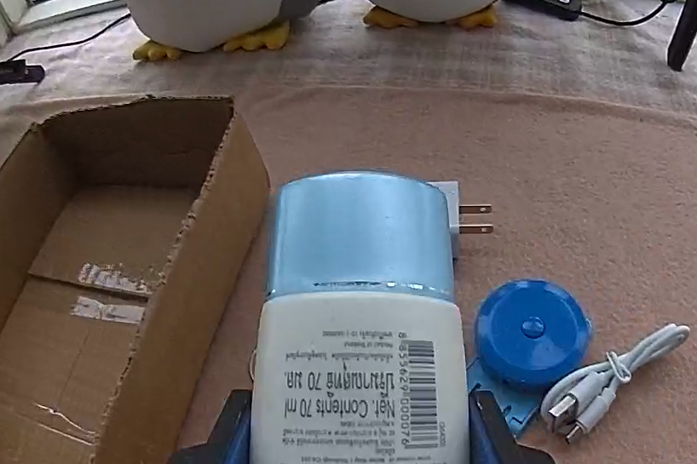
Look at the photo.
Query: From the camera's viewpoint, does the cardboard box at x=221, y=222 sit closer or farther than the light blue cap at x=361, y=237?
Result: farther
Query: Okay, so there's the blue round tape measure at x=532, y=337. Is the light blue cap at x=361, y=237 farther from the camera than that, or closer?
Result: closer
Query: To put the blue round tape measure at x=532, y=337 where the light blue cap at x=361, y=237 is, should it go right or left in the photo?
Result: left
